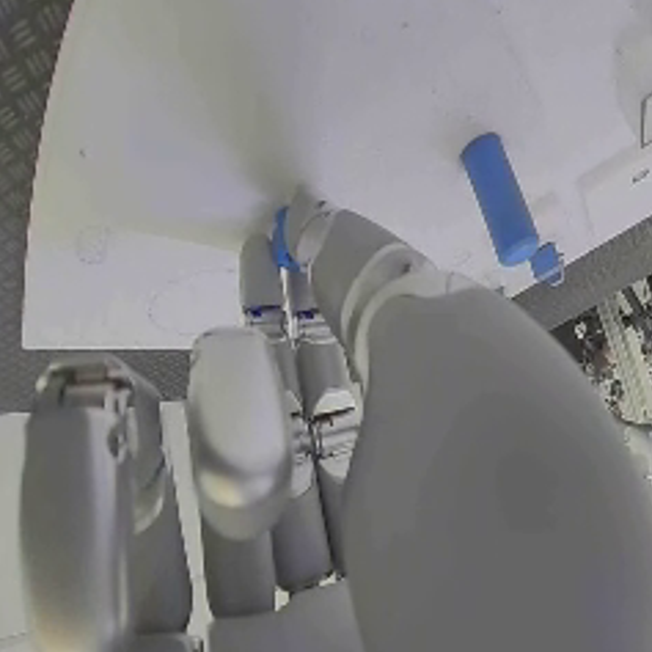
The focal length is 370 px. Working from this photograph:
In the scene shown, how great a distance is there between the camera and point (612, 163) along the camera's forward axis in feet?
0.547

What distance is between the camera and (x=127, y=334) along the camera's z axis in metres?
0.200

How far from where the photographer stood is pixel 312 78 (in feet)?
0.341

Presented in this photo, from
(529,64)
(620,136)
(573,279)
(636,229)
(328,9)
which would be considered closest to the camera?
(328,9)

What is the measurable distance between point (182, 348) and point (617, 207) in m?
0.323

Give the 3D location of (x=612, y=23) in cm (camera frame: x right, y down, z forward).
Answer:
(9.7, -9.1, 9.1)

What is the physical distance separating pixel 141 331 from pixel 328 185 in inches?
5.09

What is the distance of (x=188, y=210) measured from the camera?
13.8 cm

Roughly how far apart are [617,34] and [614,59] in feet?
0.041

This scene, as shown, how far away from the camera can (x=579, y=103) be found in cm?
12.6

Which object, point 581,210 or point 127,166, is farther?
point 581,210

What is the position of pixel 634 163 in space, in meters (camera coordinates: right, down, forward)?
(0.184, -0.085, 0.167)

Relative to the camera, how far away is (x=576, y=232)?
0.240 meters

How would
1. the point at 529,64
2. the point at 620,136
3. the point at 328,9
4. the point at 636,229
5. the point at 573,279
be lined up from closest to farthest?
the point at 328,9, the point at 529,64, the point at 620,136, the point at 636,229, the point at 573,279

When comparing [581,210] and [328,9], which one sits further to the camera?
[581,210]

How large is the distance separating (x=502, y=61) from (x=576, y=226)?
0.179m

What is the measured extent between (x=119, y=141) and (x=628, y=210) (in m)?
0.331

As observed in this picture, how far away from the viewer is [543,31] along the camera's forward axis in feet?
0.316

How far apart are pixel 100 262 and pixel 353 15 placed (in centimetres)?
12.4

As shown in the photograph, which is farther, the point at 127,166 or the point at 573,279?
the point at 573,279

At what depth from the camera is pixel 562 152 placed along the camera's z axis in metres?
0.155

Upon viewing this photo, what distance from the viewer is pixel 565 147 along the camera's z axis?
0.496 ft

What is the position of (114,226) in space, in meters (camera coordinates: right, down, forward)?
(-0.082, -0.030, 0.131)
